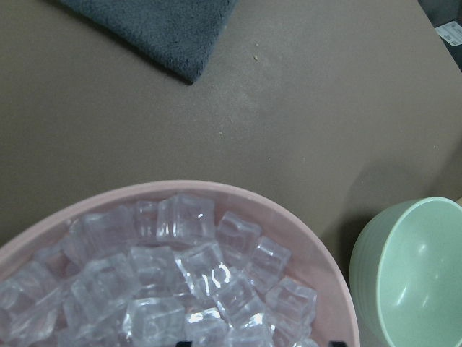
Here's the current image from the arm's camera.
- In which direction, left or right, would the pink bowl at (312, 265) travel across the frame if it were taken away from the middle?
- right
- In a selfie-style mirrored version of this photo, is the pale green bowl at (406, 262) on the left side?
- yes
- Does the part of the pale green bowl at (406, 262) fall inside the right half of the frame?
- yes
